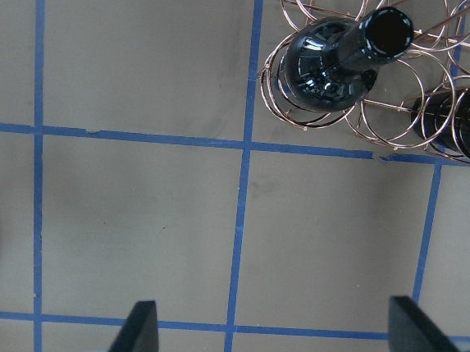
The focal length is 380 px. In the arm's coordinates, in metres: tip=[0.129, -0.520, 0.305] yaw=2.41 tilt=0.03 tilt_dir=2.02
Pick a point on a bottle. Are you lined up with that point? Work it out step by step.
Bottle: pixel (334, 57)
Spot straight below the gripper: (246, 188)
Offset right in the image ≈ 0.054 m
Offset up in the image ≈ 0.121 m
Image right, in the arm's axes = (cos(yaw), sin(yaw)) = (cos(2.41), sin(2.41)) = (-0.744, 0.668)
Image up, in the arm's axes = (-sin(yaw), cos(yaw)) = (-0.668, -0.744)
Move = offset right × image right + offset up × image up = 0.054 × (-0.744, 0.668) + 0.121 × (-0.668, -0.744) = (-0.121, -0.054) m
Goal = tip + move = (0.129, -0.520) + (-0.121, -0.054) = (0.008, -0.574) m
Length of the move = √((-0.121)² + (-0.054)²) = 0.133 m
Lined up (within 0.02 m)? 0.133 ≥ 0.02, so no
